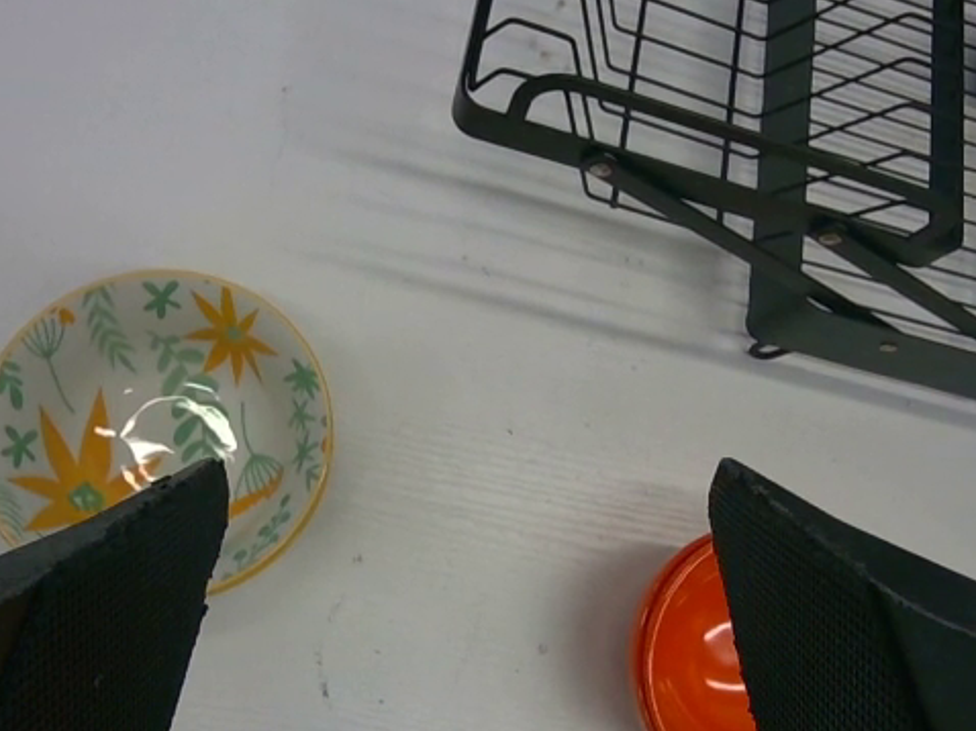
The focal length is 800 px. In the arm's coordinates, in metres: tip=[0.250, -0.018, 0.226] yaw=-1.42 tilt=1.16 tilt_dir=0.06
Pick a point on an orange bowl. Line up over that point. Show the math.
Orange bowl: pixel (691, 697)
Going straight down, the gripper lands at: (367, 583)
Offset right in the image ≈ 0.137 m
Offset up in the image ≈ -0.047 m
Image right, in the arm's axes = (cos(yaw), sin(yaw)) = (cos(-1.42), sin(-1.42)) = (0.150, -0.989)
Image up, in the arm's axes = (-sin(yaw), cos(yaw)) = (0.989, 0.150)
Move = offset right × image right + offset up × image up = 0.137 × (0.150, -0.989) + (-0.047) × (0.989, 0.150) = (-0.026, -0.143) m
Target = tip + move = (0.250, -0.018) + (-0.026, -0.143) = (0.224, -0.161) m
Length of the move = √((-0.026)² + (-0.143)²) = 0.145 m
Already lined up (within 0.02 m)? 0.145 ≥ 0.02, so no
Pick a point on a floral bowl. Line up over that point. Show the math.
Floral bowl: pixel (152, 374)
Going straight down, the gripper lands at: (367, 583)
Offset right in the image ≈ -0.094 m
Offset up in the image ≈ 0.080 m
Image right, in the arm's axes = (cos(yaw), sin(yaw)) = (cos(-1.42), sin(-1.42)) = (0.150, -0.989)
Image up, in the arm's axes = (-sin(yaw), cos(yaw)) = (0.989, 0.150)
Move = offset right × image right + offset up × image up = -0.094 × (0.150, -0.989) + 0.080 × (0.989, 0.150) = (0.065, 0.105) m
Target = tip + move = (0.250, -0.018) + (0.065, 0.105) = (0.315, 0.087) m
Length of the move = √(0.065² + 0.105²) = 0.123 m
Already lined up (within 0.02 m)? 0.123 ≥ 0.02, so no
